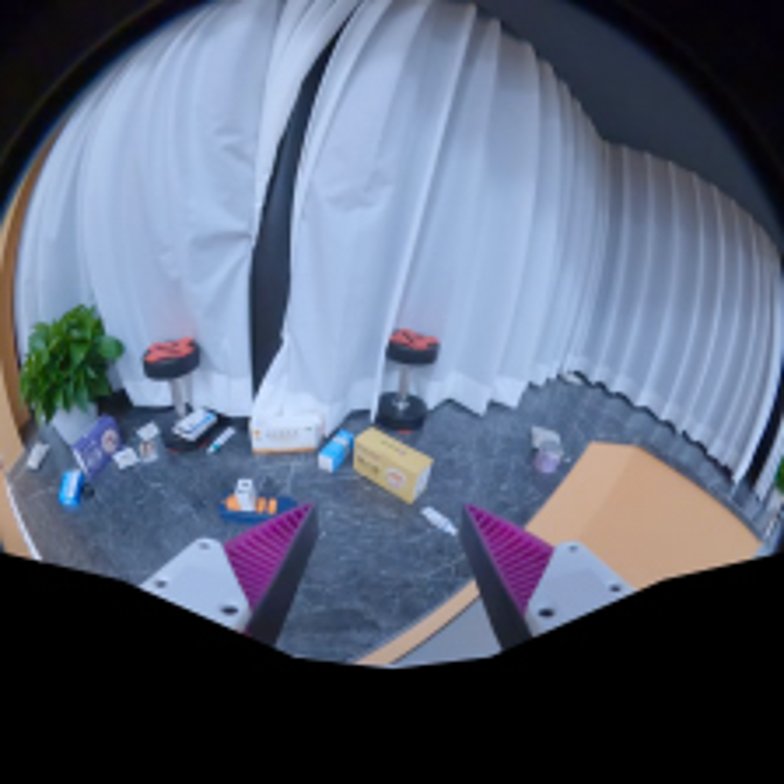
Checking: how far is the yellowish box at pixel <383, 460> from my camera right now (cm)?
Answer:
66 cm.
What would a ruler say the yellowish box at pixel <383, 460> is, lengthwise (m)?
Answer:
0.18 m.
